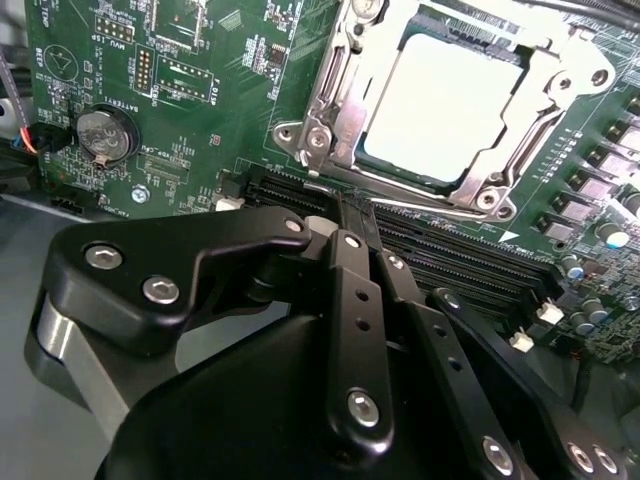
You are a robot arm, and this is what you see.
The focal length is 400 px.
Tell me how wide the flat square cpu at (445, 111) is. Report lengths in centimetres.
4.3 centimetres
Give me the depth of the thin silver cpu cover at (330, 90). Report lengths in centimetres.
13.4 centimetres
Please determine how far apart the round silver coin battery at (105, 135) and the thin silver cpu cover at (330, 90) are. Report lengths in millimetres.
88 millimetres
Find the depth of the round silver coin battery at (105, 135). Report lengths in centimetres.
15.0 centimetres
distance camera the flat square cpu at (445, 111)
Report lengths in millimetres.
134 millimetres
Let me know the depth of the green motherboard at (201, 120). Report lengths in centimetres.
15.1 centimetres
